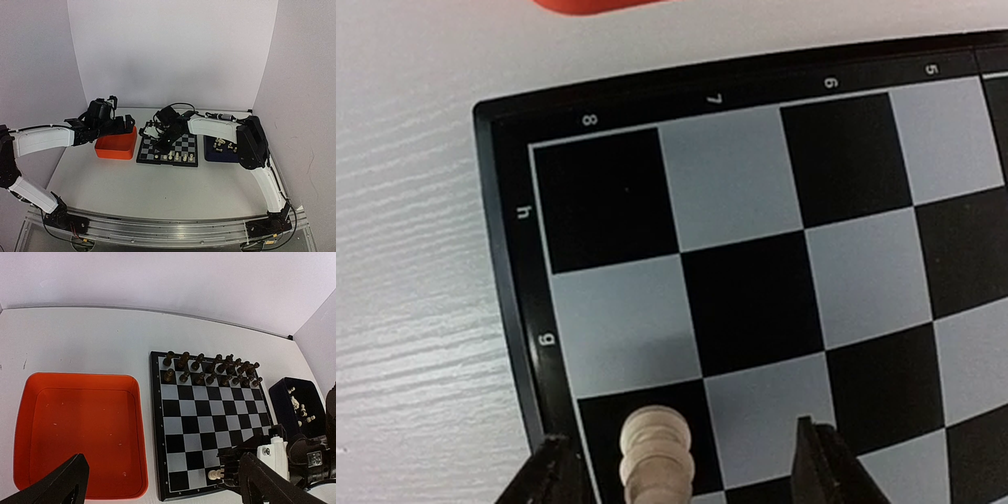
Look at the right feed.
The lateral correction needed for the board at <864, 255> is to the right.
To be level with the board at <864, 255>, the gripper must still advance 5.3 centimetres.
